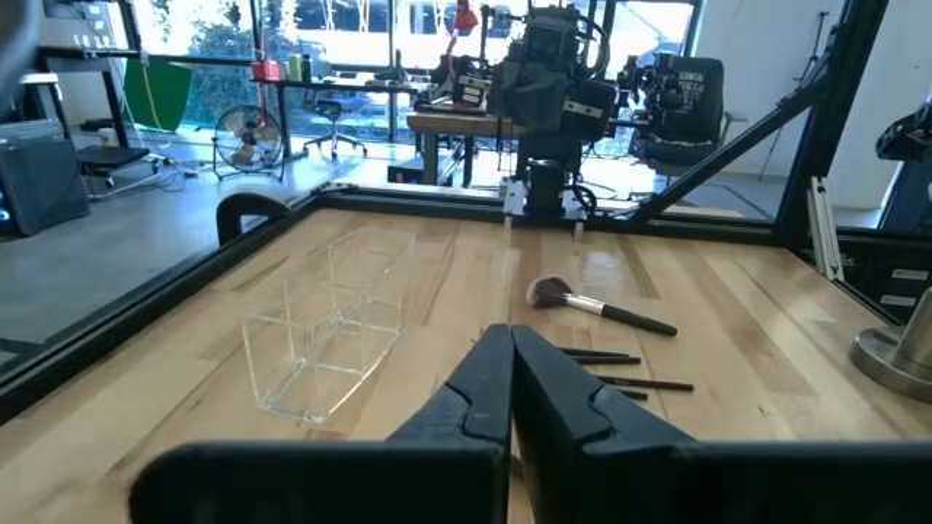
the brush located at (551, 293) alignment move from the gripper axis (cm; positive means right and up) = [7.5, -14.2]
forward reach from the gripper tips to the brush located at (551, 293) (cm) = 36.4
